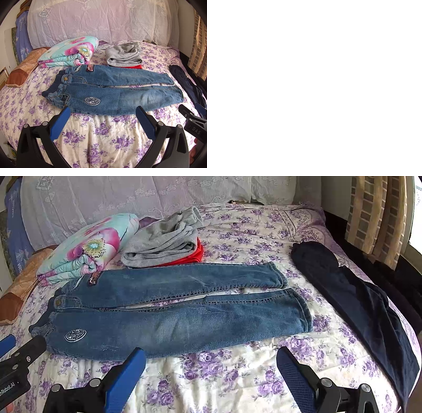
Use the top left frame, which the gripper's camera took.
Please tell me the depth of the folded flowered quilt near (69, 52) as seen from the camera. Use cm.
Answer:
The camera is 43.1 centimetres from the folded flowered quilt near (69, 52).
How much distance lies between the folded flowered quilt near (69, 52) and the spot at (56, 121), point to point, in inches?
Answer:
The distance is about 18.2 inches.
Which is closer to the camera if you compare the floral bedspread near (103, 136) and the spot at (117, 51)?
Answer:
The floral bedspread near (103, 136) is nearer.
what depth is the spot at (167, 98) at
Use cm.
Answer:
The depth is 27.0 centimetres.
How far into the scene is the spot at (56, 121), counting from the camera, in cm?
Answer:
Looks like 7.0 centimetres.
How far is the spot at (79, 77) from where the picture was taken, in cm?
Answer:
33.7 centimetres from the camera.
